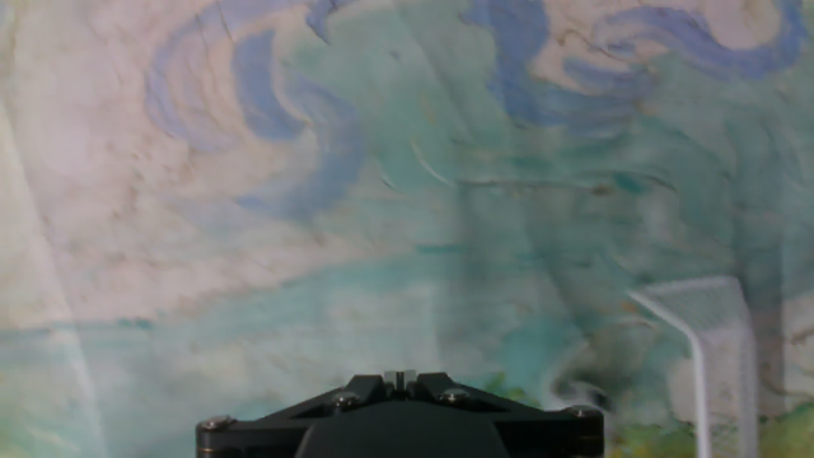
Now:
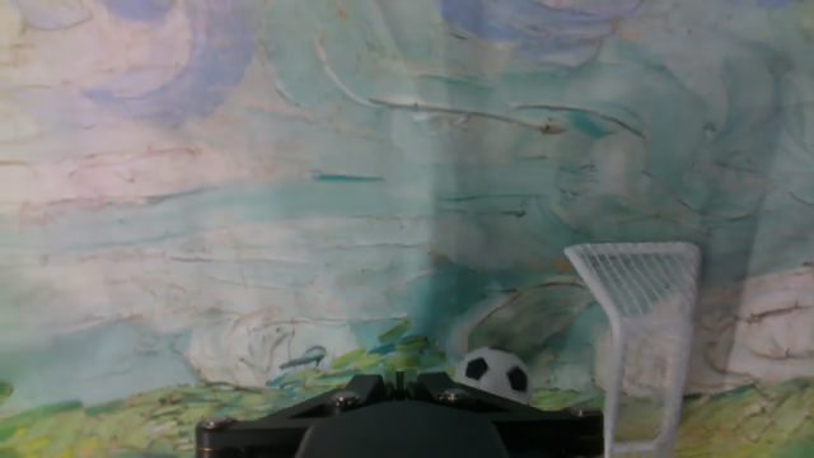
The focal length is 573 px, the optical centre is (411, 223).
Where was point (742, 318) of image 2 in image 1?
[786, 340]
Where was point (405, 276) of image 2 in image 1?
[496, 329]
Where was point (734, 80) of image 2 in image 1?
[736, 139]
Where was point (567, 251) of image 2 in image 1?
[632, 292]
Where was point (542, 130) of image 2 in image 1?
[594, 192]
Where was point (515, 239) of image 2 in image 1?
[586, 286]
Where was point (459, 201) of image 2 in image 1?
[535, 259]
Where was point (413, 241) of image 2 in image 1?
[501, 298]
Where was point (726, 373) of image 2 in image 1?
[784, 394]
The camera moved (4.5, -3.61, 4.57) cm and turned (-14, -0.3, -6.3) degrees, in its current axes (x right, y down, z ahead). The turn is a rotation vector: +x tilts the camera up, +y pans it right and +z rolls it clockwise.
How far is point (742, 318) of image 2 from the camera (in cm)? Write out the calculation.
In image 1: (786, 340)
Lens distortion: small
Without the rotation = (786, 340) rotated by (14, 0.3, 6.3) degrees = (773, 238)
Parallax in y = 238 - 318 = -80 px
Pixels from centre = 238 - 223 = 15 px
Depth = (focal length * move down - pixels from centre * move ahead) / parallax = (573 * (-3.61) - 15 * 4.57) / (-80) = (-2068.53 - 68.55) / (-80) = -2137.08 / (-80) = 26.7 cm
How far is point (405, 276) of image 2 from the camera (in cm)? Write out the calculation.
In image 1: (496, 329)
Lens distortion: small
Without the rotation = (496, 329) rotated by (14, 0.3, 6.3) degrees = (493, 197)
Parallax in x = 493 - 405 = 88 px
Pixels from centre = 493 - 411 = 82 px
Depth = (focal length * move right - pixels from centre * move ahead) / parallax = (573 * 4.5 - 82 * 4.57) / 88 = (2578.5 - 374.74) / 88 = 2203.76 / 88 = 25.0 cm
